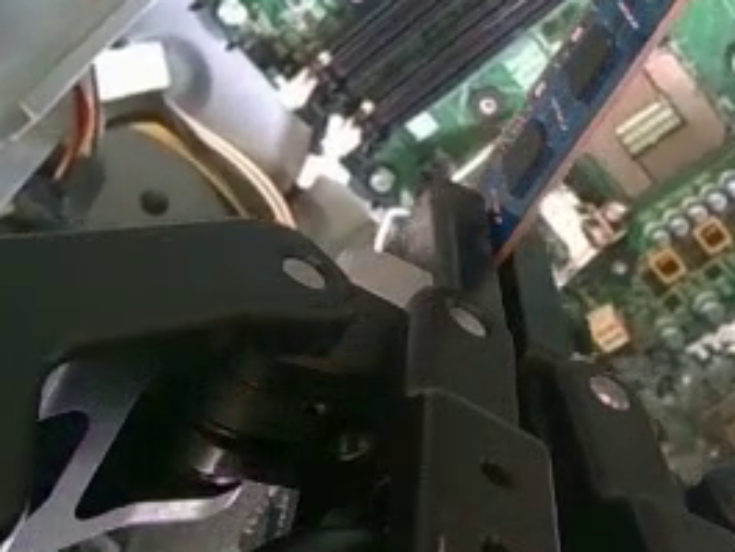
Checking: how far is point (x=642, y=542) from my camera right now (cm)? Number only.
9
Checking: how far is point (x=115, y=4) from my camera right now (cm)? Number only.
29
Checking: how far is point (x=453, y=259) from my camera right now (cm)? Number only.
13
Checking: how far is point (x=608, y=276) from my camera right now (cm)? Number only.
38
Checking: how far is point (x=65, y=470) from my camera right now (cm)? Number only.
9
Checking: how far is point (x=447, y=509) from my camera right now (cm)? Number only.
8
